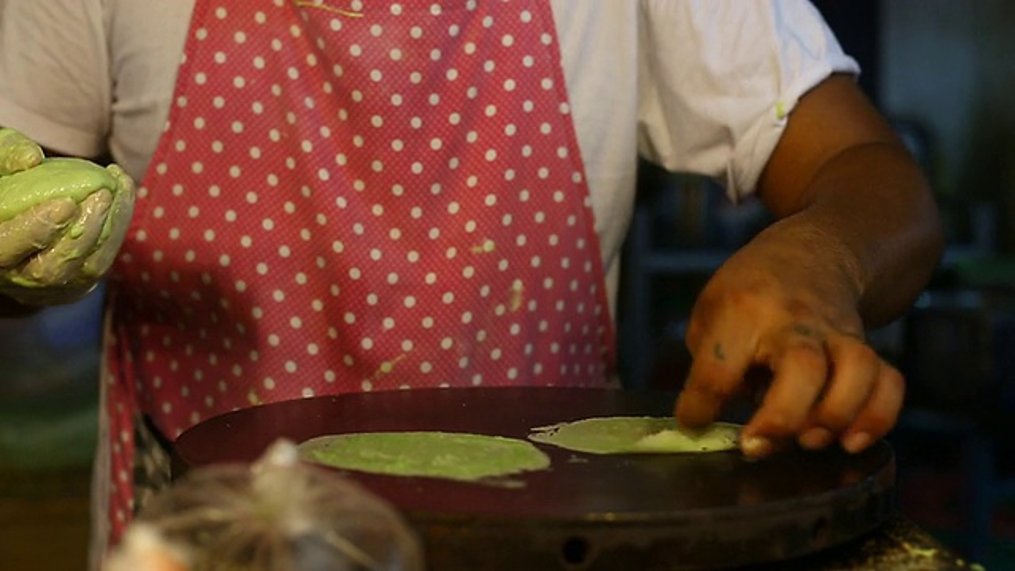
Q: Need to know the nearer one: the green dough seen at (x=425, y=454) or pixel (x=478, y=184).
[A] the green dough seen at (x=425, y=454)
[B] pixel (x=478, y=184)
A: [A] the green dough seen at (x=425, y=454)
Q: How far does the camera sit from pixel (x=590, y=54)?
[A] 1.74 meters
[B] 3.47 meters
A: [A] 1.74 meters
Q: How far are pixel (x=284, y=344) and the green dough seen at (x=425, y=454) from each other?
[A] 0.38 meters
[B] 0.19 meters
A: [A] 0.38 meters
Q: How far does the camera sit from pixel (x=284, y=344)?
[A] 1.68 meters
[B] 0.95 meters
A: [A] 1.68 meters
